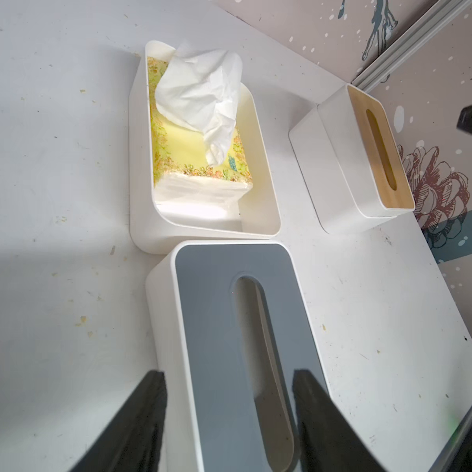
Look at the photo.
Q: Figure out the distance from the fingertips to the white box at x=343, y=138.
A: about 13.8 inches
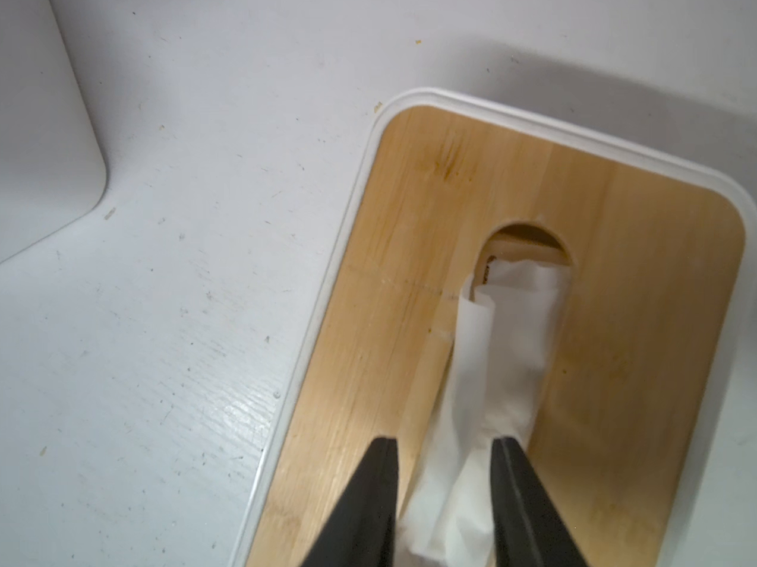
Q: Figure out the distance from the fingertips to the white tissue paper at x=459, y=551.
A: about 1.9 inches
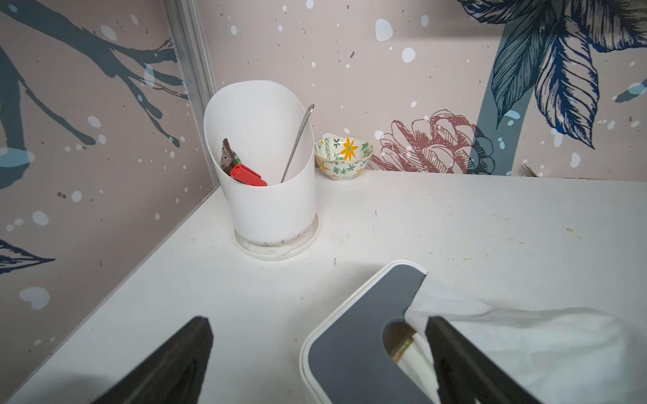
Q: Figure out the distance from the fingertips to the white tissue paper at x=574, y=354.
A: about 5.3 inches
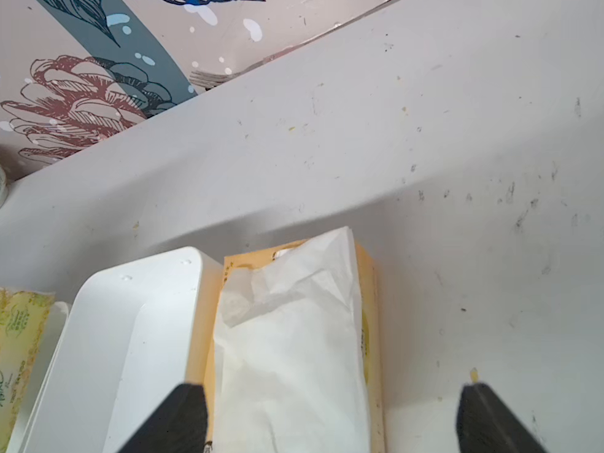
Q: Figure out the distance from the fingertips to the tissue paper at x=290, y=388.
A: about 4.9 inches
